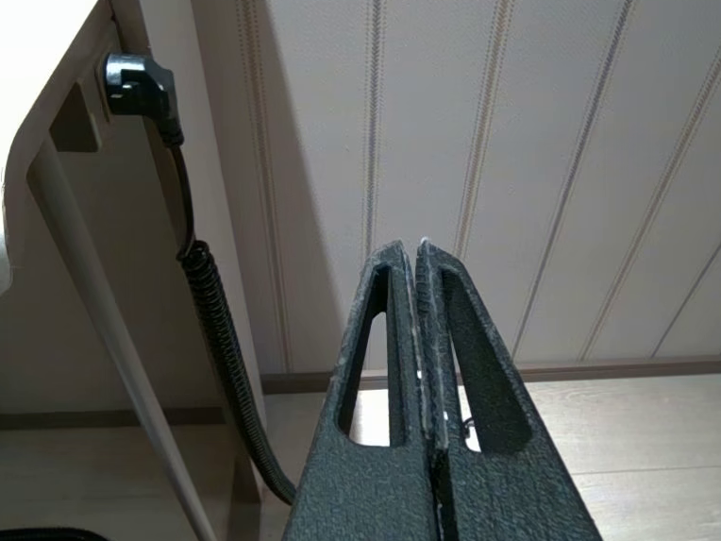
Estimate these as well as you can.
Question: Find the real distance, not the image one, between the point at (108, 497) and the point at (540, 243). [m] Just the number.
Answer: 0.967

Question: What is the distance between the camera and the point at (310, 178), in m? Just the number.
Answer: 0.826

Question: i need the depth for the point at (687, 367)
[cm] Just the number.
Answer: 132.9

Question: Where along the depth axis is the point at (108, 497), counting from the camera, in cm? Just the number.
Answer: 119.7

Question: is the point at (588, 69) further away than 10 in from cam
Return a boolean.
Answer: True

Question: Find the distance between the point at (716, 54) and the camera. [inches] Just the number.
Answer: 28.6

